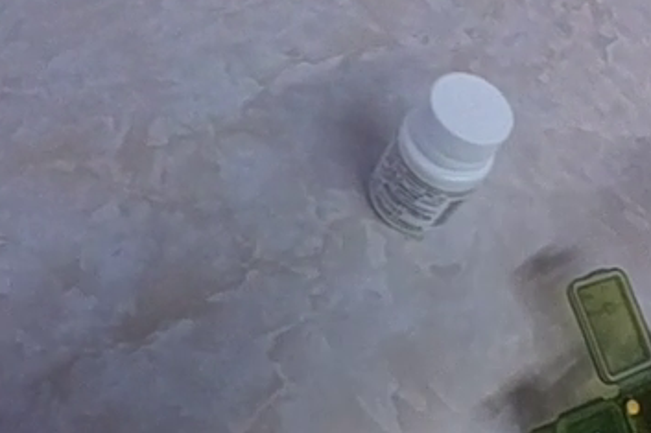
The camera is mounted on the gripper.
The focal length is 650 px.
Which half of the photo could you skip when looking for the lid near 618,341, right or left?
a. right
b. left
b
If the arms must not cross, with one working from the image's left and the other from its right, which object goes to the left arm, the lid or the bottle near 437,157?
a. the lid
b. the bottle
b
